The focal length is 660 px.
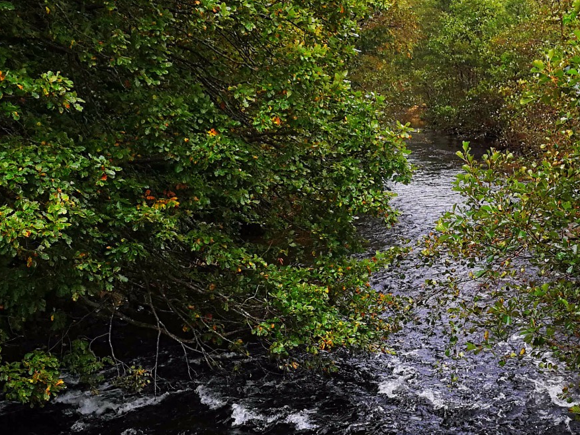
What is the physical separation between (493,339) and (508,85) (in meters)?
15.8

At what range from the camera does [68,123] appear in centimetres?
1033

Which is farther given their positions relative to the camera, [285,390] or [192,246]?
[285,390]

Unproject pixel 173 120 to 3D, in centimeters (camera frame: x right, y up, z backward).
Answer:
(-166, 143, -1026)

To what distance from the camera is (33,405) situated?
12984 mm

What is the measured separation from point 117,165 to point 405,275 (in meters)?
10.4

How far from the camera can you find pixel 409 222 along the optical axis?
22797 mm

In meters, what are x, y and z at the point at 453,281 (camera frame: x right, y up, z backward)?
(2.20, -0.86, -8.58)

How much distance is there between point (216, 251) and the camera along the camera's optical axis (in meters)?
10.6

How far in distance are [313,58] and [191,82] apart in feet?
6.68

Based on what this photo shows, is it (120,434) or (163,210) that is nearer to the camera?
(163,210)

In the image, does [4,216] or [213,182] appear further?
[213,182]

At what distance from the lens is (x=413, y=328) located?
15752 millimetres

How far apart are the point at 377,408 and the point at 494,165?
6167mm

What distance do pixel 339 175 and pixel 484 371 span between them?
207 inches

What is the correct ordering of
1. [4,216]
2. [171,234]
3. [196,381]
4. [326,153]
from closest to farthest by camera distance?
[4,216], [171,234], [326,153], [196,381]

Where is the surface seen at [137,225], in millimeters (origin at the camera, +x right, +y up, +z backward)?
(-2065, -112, -9814)

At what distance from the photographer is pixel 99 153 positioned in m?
9.85

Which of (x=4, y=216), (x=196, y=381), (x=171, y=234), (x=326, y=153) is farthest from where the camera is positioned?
(x=196, y=381)

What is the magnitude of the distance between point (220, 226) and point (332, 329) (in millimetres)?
2995

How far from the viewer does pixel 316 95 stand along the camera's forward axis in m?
11.4

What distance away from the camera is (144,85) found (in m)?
10.3

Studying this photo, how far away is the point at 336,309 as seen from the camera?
11.2 meters
